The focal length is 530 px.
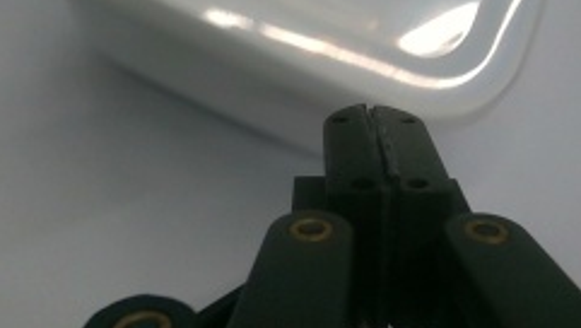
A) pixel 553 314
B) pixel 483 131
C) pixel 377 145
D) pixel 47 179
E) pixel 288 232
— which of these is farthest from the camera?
pixel 483 131

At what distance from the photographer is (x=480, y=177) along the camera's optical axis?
183mm

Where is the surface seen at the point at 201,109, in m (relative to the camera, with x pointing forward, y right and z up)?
(0.168, -0.028, 0.017)

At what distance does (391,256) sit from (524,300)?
0.089ft

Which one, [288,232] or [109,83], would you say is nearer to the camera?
[288,232]

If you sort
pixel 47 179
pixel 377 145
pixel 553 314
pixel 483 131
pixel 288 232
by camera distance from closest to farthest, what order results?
pixel 553 314 < pixel 288 232 < pixel 377 145 < pixel 47 179 < pixel 483 131

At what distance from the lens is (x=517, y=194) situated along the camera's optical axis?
184 mm

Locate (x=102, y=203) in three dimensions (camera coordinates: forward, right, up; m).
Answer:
(0.155, -0.053, -0.011)

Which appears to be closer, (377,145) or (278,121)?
(377,145)

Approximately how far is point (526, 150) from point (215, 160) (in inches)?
4.49

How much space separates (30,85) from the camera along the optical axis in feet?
0.521

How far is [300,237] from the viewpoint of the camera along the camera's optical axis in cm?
7.8

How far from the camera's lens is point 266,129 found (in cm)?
17.3

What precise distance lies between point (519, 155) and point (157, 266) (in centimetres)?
13.2

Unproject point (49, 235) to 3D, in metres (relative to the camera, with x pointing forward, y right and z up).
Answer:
(0.150, -0.066, -0.020)

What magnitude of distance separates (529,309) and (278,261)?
3.3 cm

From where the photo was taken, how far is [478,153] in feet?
0.606

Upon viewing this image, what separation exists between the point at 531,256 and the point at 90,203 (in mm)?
124

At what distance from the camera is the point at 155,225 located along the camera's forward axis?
0.156 m

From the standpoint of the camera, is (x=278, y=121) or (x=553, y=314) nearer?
(x=553, y=314)

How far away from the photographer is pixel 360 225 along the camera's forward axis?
0.281 feet

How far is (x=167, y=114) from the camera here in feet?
0.544

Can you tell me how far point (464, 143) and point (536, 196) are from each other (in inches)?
1.34
